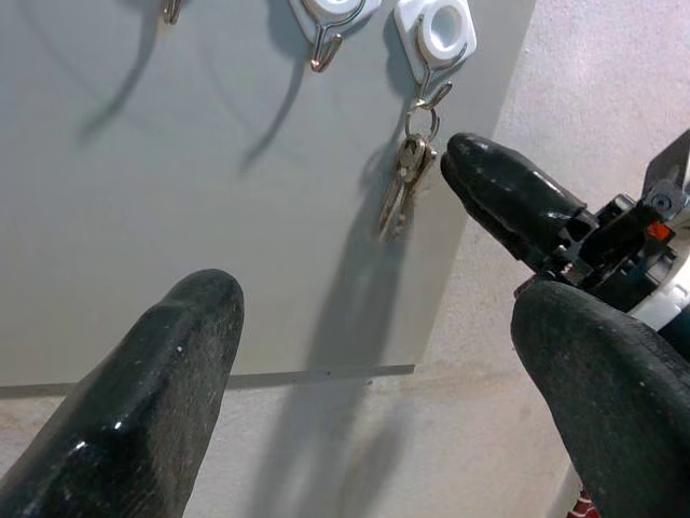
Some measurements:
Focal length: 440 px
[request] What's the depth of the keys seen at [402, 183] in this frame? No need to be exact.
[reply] Estimated at 9 inches.
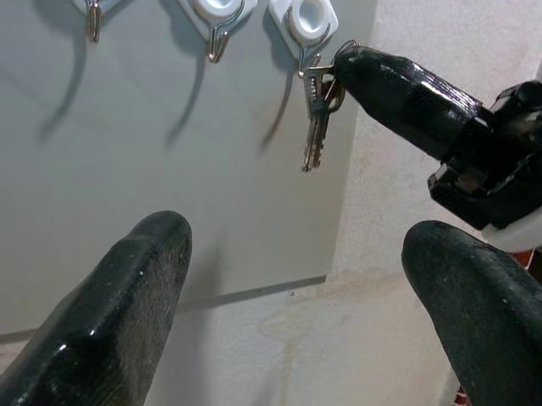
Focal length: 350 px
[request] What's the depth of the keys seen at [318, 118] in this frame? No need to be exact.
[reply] Estimated at 8 inches.
